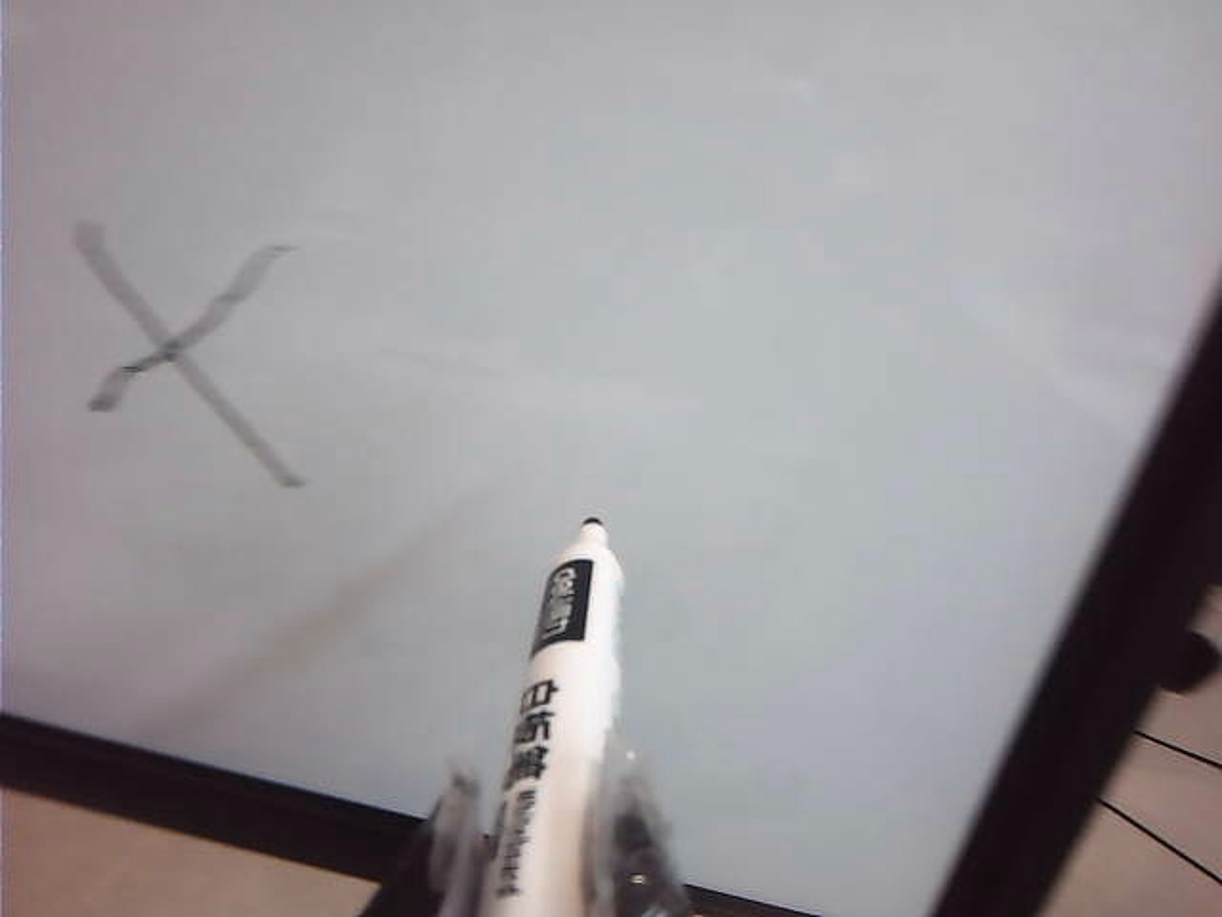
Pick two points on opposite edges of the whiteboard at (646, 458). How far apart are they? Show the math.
Real size ≈ 45.1 cm
Edge pixels: (18, 458), (1135, 458)
Apparent size = 1135 - 18 = 1117 px
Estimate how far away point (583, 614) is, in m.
0.138
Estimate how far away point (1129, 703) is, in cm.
31.9
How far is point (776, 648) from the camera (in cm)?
34.9
